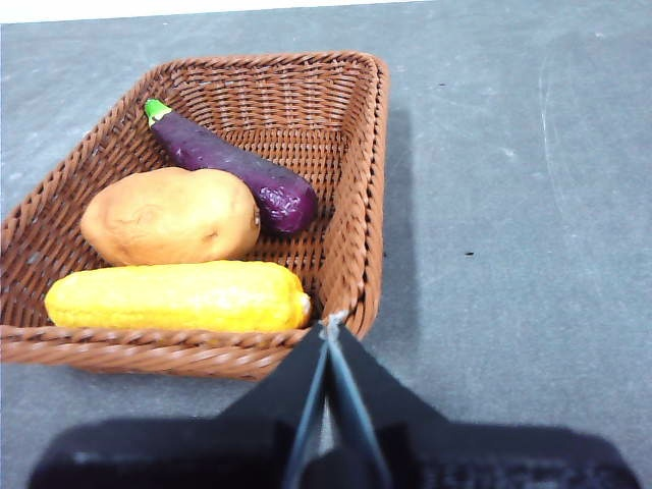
<question>Would the yellow corn cob at x=216, y=295 have to move rightward in the picture to reach its centre?
A. no
B. yes</question>
<answer>B</answer>
<question>Scanning the photo from the right edge inward, does the potato at x=170, y=214 show up earlier than the purple eggplant at x=286, y=199?
A. no
B. yes</question>
<answer>A</answer>
<question>To turn away from the potato at x=170, y=214, should the wrist camera pan right or left?
A. left
B. right</question>
<answer>B</answer>
